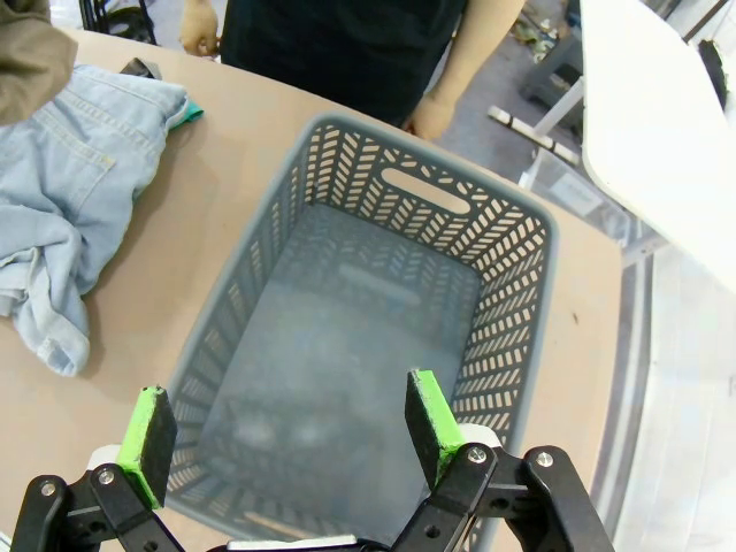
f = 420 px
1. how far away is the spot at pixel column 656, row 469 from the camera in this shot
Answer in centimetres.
113.9 centimetres.
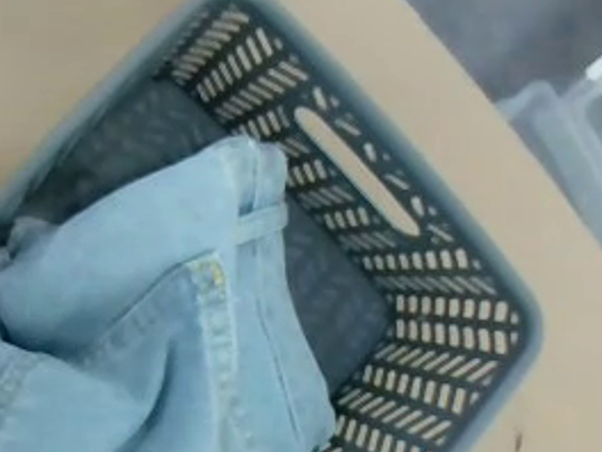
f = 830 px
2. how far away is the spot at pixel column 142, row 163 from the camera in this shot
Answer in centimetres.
42.5 centimetres.
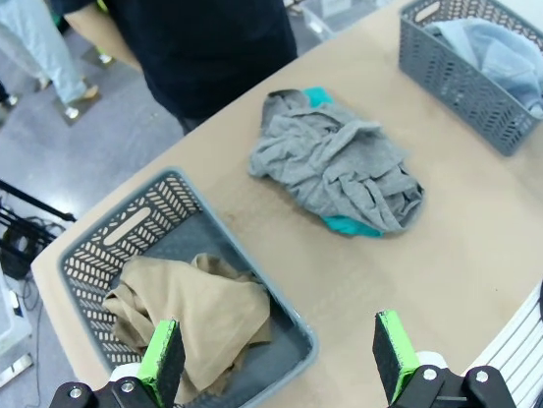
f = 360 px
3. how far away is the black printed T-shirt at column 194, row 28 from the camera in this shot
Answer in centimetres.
58.8 centimetres.
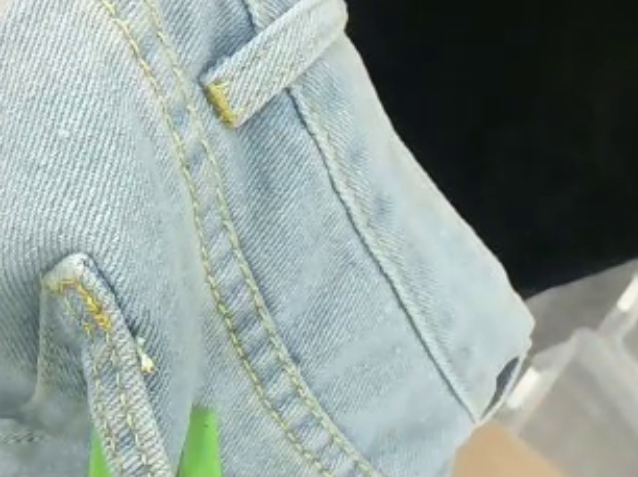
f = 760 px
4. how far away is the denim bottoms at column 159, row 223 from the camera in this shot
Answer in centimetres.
12.6 centimetres.
